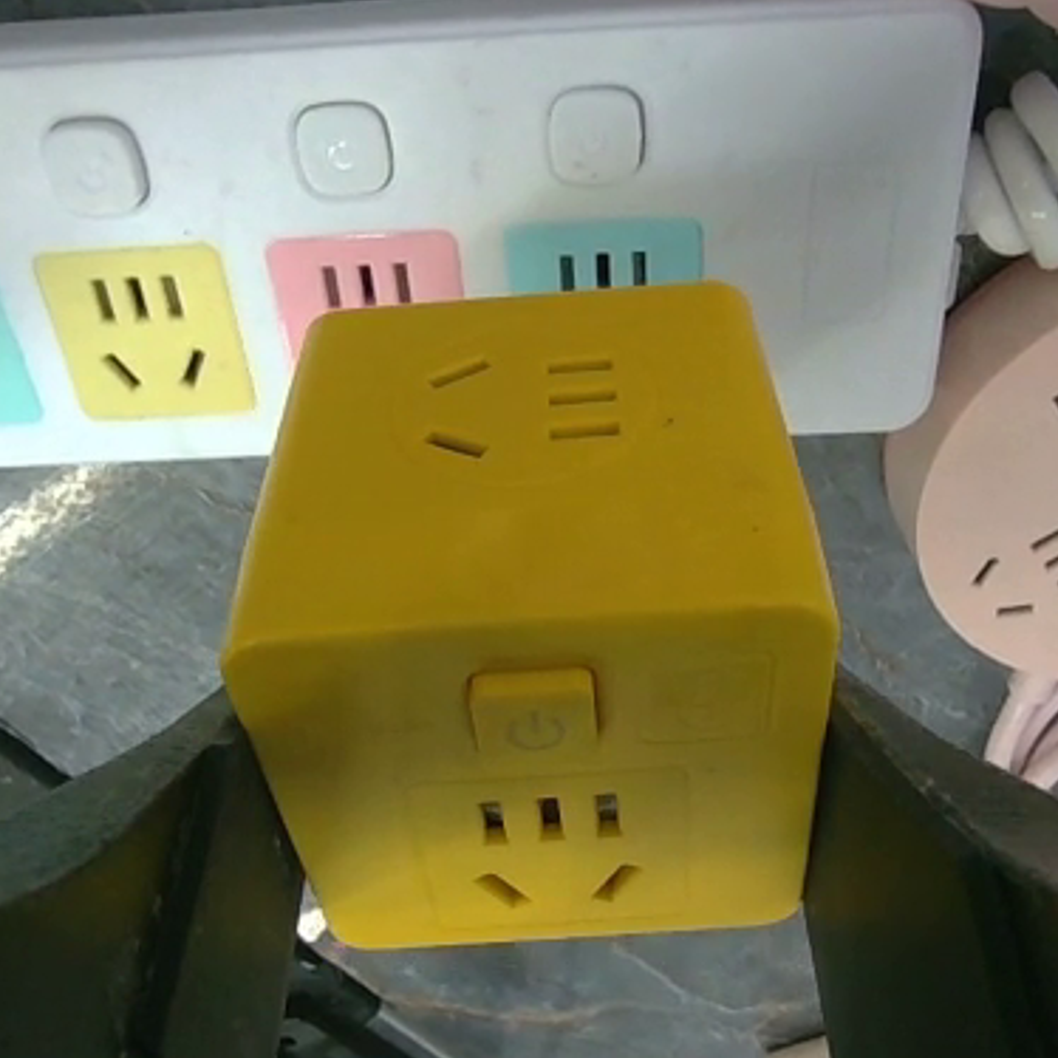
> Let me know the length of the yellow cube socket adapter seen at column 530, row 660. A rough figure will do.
0.08 m
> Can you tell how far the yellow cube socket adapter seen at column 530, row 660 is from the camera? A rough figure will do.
0.11 m
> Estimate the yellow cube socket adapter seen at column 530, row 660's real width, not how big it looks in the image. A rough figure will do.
0.06 m
